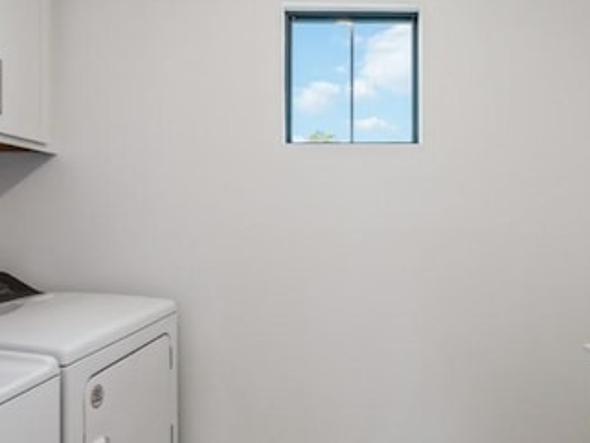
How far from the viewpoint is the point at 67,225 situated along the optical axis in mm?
2578

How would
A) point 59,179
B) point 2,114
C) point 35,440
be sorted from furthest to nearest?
point 59,179 > point 2,114 > point 35,440

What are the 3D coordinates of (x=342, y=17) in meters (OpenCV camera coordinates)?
(0.21, -0.86, 2.59)

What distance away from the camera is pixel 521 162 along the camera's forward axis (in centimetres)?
243

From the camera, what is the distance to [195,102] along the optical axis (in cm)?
253

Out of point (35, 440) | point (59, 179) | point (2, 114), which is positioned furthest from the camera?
point (59, 179)

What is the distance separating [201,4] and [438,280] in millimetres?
1446

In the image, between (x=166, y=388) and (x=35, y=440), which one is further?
(x=166, y=388)

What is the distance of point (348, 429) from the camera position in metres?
2.50

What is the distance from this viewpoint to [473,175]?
2.44 metres

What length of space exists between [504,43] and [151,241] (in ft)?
5.30

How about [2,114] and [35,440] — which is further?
[2,114]

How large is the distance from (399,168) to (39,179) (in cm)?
142

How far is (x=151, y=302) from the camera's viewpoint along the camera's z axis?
2324 mm

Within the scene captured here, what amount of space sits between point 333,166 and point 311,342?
0.71m

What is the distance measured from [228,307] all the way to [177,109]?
81cm

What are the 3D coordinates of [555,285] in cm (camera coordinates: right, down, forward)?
(105, 26, 242)

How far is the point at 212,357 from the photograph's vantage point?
2.54 m

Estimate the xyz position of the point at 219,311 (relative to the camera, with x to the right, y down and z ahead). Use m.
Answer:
(-0.29, 0.36, 2.54)

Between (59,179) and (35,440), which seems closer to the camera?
(35,440)

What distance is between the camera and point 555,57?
241 cm

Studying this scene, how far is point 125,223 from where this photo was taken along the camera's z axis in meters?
2.56

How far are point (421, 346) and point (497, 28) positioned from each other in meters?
1.31
